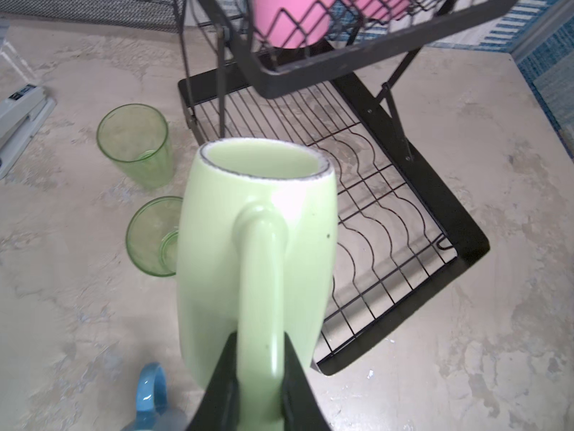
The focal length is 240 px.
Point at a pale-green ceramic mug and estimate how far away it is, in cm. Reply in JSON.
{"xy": [258, 210], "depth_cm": 7.6}
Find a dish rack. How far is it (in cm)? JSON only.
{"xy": [399, 255], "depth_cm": 36.9}
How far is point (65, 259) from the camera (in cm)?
32.0
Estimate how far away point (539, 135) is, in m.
0.509
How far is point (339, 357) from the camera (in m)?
0.289
